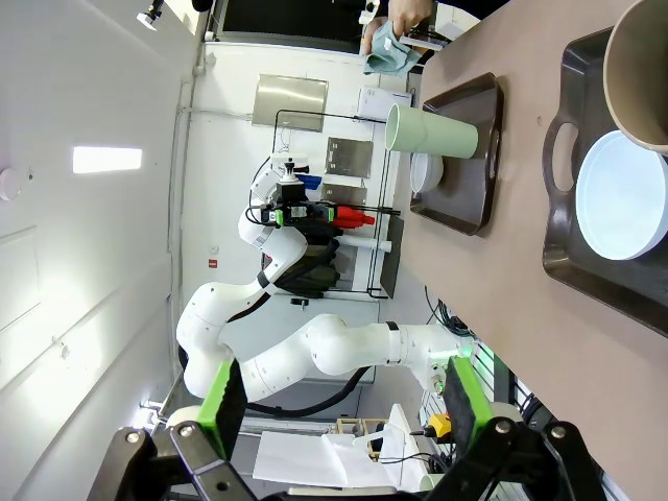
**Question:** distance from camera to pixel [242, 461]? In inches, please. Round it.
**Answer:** about 117 in

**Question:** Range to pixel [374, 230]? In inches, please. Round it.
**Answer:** about 175 in

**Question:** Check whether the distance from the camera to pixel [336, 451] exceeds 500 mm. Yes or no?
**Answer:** yes

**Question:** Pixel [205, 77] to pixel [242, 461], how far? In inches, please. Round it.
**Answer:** about 161 in

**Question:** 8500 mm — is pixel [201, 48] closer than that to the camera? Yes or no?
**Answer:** yes

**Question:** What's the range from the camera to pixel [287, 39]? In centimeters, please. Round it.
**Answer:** about 378 cm

